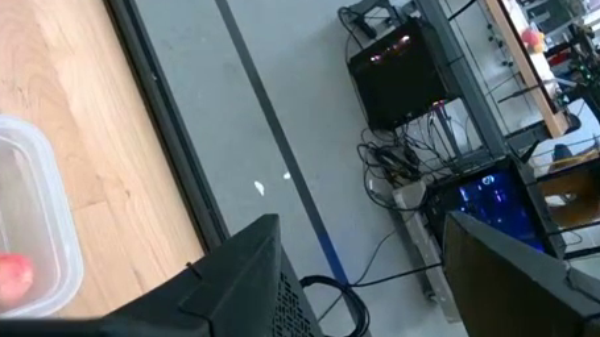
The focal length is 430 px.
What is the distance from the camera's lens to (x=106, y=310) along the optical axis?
12.26 inches

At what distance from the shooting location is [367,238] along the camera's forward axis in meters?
1.996

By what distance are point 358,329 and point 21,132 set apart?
131.3cm

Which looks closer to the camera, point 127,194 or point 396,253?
point 127,194

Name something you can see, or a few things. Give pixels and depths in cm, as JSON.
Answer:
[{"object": "tupperware", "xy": [42, 203], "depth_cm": 26.7}]

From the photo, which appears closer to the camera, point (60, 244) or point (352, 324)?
point (60, 244)

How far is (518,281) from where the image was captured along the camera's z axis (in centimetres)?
7.0

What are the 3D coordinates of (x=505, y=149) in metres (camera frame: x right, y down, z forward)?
(1.094, -0.101, 2.207)

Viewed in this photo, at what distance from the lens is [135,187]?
0.359 m

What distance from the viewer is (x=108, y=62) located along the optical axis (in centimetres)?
38.2

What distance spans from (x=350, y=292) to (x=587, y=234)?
1768mm

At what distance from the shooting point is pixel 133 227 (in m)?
0.347

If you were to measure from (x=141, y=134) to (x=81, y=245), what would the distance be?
4.32 inches

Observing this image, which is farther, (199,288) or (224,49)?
(224,49)

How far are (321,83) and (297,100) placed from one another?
0.267 m

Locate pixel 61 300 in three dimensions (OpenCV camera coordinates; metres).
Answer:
(-0.134, 0.075, 0.247)

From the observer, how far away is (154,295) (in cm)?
6.6

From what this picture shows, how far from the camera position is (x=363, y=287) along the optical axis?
73.21 inches
